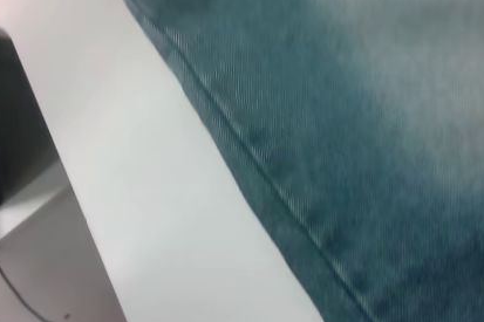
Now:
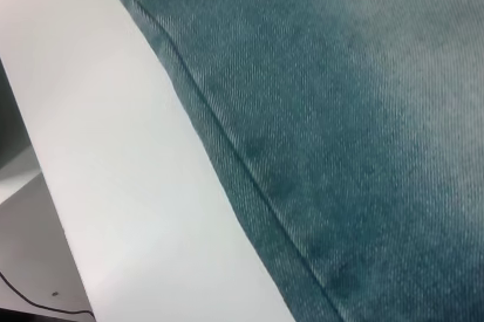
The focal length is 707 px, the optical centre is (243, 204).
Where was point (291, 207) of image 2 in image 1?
[290, 184]
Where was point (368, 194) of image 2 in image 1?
[356, 169]
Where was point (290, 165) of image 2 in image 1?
[289, 149]
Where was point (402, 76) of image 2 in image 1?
[383, 69]
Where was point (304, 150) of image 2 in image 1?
[301, 136]
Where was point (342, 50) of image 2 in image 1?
[332, 51]
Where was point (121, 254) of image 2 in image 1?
[142, 238]
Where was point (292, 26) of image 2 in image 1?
[288, 33]
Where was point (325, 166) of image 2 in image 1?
[319, 148]
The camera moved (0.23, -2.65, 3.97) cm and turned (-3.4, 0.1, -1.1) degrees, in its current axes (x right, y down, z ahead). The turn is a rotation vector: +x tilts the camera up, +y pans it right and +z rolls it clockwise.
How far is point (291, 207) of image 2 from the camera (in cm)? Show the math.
Match in image 1: (290, 184)
Lens distortion: small
Corrected for the turn = (290, 184) rotated by (3.4, -0.1, 1.1) degrees = (290, 143)
Shift in y = 143 - 207 = -64 px
Pixels from centre = 143 - 204 = -61 px
Depth = (focal length * move down - pixels from centre * move ahead) / shift = (707 * (-2.65) - (-61) * 3.97) / (-64) = (-1873.55 - (-242.17)) / (-64) = -1631.38 / (-64) = 25.5 cm
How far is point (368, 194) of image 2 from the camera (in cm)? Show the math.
Match in image 1: (356, 169)
Lens distortion: small
Corrected for the turn = (356, 169) rotated by (3.4, -0.1, 1.1) degrees = (356, 129)
Shift in y = 129 - 194 = -65 px
Pixels from centre = 129 - 204 = -75 px
Depth = (focal length * move down - pixels from centre * move ahead) / shift = (707 * (-2.65) - (-75) * 3.97) / (-65) = (-1873.55 - (-297.75)) / (-65) = -1575.8 / (-65) = 24.2 cm
